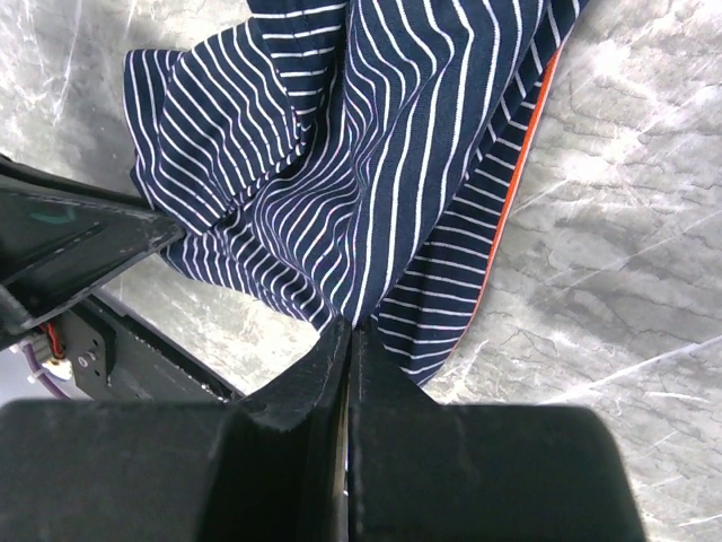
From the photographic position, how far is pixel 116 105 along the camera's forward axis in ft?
0.77

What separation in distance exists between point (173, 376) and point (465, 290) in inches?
9.90

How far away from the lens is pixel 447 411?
3.4cm

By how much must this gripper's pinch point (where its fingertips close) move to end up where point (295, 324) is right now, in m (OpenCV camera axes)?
(-0.036, 0.012, 0.097)

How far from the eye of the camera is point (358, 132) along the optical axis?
0.17m

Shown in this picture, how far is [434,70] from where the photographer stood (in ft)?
0.45

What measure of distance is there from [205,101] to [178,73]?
0.02m

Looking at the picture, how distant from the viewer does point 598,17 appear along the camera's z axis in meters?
0.13

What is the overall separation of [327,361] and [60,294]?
0.17 meters

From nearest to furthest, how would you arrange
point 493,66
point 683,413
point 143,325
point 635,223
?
point 493,66 → point 635,223 → point 683,413 → point 143,325

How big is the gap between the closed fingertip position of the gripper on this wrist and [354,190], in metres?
0.05

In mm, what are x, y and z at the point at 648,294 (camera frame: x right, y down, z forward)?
(99, 9, 156)

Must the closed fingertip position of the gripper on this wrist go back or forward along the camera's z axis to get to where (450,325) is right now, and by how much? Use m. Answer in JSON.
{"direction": "forward", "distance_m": 0.034}

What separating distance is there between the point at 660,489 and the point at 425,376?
0.11 metres

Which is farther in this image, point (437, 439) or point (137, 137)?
point (137, 137)

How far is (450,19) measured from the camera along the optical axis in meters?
0.13

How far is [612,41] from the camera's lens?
13.0 centimetres

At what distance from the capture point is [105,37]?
0.22m

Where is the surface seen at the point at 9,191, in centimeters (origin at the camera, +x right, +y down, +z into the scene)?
(-15.2, -3.3, 18.5)

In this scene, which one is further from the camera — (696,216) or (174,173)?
(174,173)

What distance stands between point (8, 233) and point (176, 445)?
216 mm

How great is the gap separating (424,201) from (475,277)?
1.94 inches

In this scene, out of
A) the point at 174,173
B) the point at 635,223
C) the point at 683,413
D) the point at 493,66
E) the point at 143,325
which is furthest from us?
the point at 143,325

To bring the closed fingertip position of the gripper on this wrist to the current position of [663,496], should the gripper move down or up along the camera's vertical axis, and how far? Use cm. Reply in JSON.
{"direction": "down", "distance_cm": 8.0}

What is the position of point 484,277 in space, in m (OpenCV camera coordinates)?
(0.045, 0.003, 0.174)

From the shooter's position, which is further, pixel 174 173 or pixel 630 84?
pixel 174 173

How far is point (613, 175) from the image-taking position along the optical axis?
14.5cm
